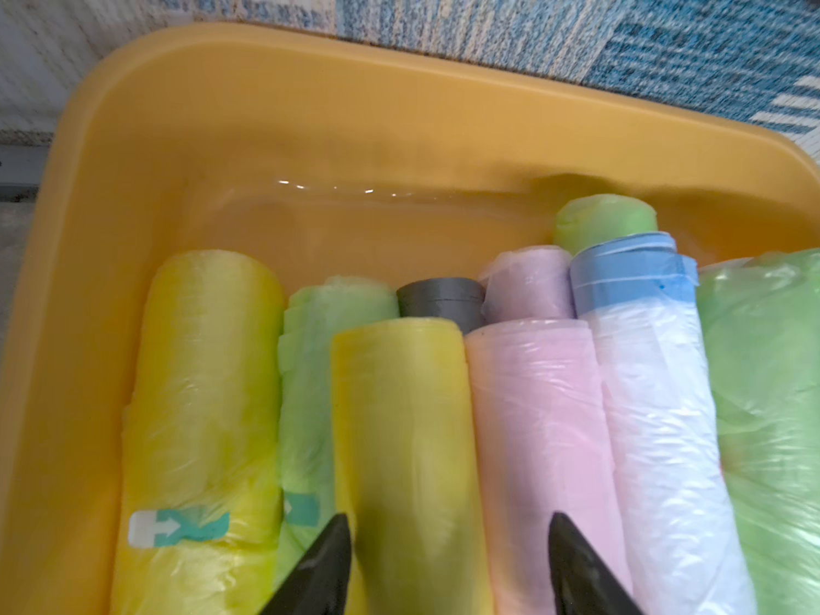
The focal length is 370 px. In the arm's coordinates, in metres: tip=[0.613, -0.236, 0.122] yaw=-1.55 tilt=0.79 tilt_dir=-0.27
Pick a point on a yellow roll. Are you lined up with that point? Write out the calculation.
Yellow roll: at (410, 444)
Where the gripper would land if lowered straight down: (452, 527)
Offset right in the image: about -0.013 m
Offset up in the image: about 0.019 m
Image right, in the arm's axes = (cos(yaw), sin(yaw)) = (cos(-1.55), sin(-1.55)) = (0.021, -1.000)
Image up, in the arm's axes = (-sin(yaw), cos(yaw)) = (1.000, 0.021)
Move = offset right * image right + offset up * image up = -0.013 * (0.021, -1.000) + 0.019 * (1.000, 0.021) = (0.019, 0.013) m
Goal = tip + move = (0.613, -0.236) + (0.019, 0.013) = (0.632, -0.223) m
Distance to move = sqrt(0.019^2 + 0.013^2) = 0.023 m
Lined up (within 0.02 m)? 0.023 >= 0.02, so no
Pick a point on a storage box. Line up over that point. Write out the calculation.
Storage box: at (170, 114)
Where the gripper would land if lowered straight down: (452, 527)
Offset right in the image: about -0.095 m
Offset up in the image: about 0.124 m
Image right, in the arm's axes = (cos(yaw), sin(yaw)) = (cos(-1.55), sin(-1.55)) = (0.021, -1.000)
Image up, in the arm's axes = (-sin(yaw), cos(yaw)) = (1.000, 0.021)
Move = offset right * image right + offset up * image up = -0.095 * (0.021, -1.000) + 0.124 * (1.000, 0.021) = (0.122, 0.098) m
Goal = tip + move = (0.613, -0.236) + (0.122, 0.098) = (0.735, -0.138) m
Distance to move = sqrt(0.122^2 + 0.098^2) = 0.156 m
Lined up before moving (within 0.02 m)? 0.156 >= 0.02, so no
